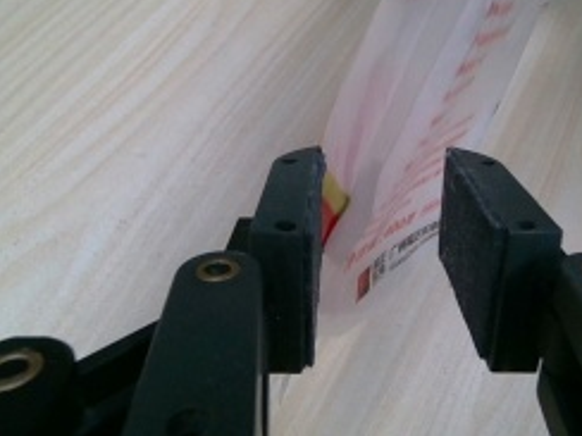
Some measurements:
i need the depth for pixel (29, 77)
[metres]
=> 0.242 m
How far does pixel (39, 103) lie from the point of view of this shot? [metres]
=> 0.237 m
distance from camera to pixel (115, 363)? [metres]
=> 0.070 m
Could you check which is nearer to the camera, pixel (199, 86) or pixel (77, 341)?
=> pixel (77, 341)
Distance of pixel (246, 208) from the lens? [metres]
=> 0.222 m
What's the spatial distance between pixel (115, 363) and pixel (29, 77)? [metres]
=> 0.212 m
